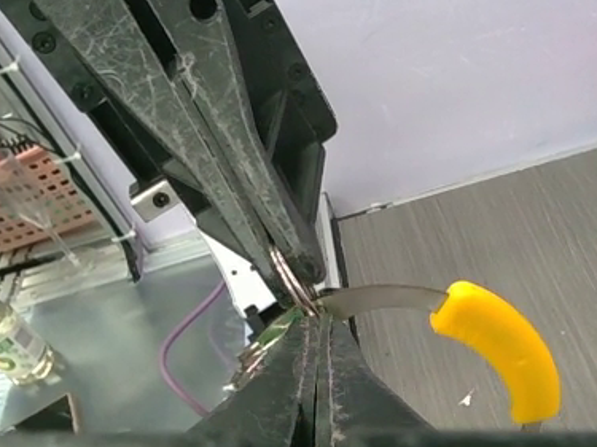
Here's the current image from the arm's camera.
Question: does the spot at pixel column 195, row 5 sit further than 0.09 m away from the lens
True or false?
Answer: true

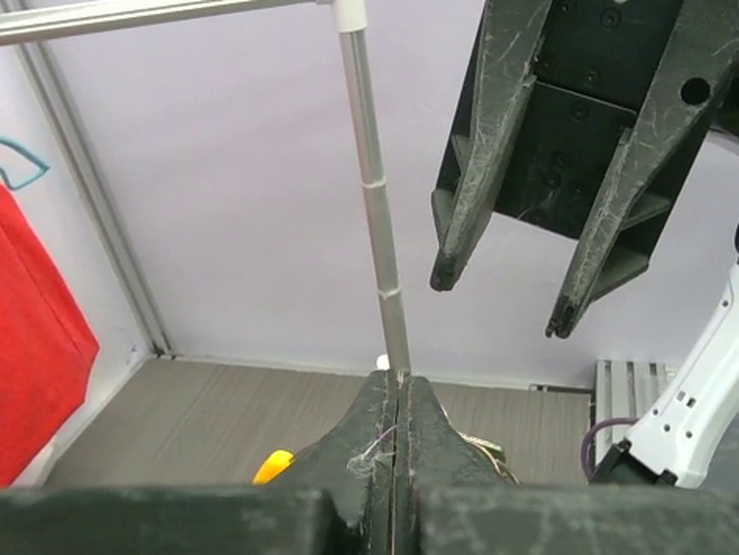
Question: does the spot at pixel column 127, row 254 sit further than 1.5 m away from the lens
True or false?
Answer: false

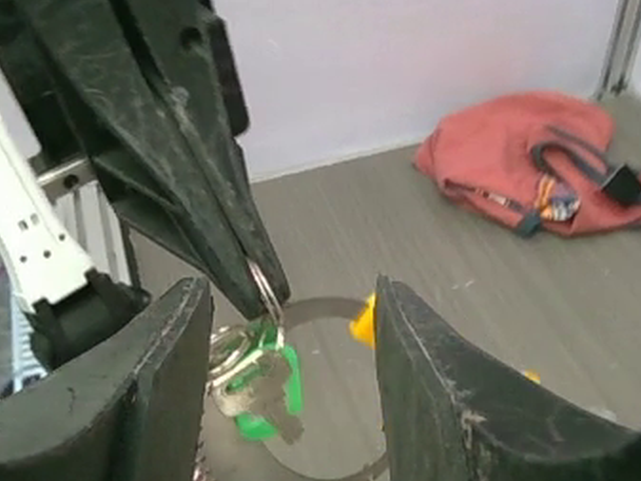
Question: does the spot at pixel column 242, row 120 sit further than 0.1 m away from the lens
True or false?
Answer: true

